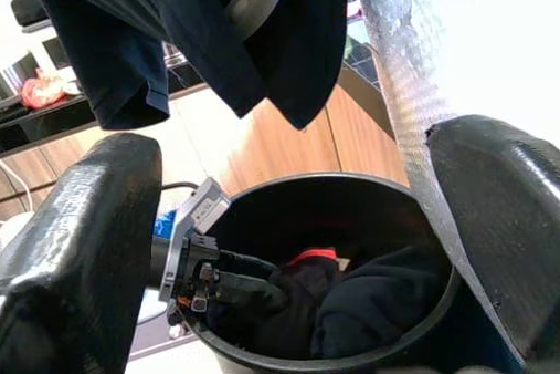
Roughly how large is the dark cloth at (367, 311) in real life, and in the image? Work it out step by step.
Real size ≈ 13.1 cm
Edge pixels: (314, 355), (429, 260)
Size in pixels = √((429 − 314)² + (355 − 260)²) = 149 px
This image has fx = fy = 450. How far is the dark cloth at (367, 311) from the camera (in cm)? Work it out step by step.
Distance = focal length × real size ÷ size in pixels = 450 × 13.1 ÷ 149 = 39.6 cm
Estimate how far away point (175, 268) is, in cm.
36.1
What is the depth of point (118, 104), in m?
0.59
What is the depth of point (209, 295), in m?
0.38
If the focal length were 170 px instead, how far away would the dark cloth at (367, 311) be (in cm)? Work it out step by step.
Distance = focal length × real size ÷ size in pixels = 170 × 13.1 ÷ 149 = 14.9 cm
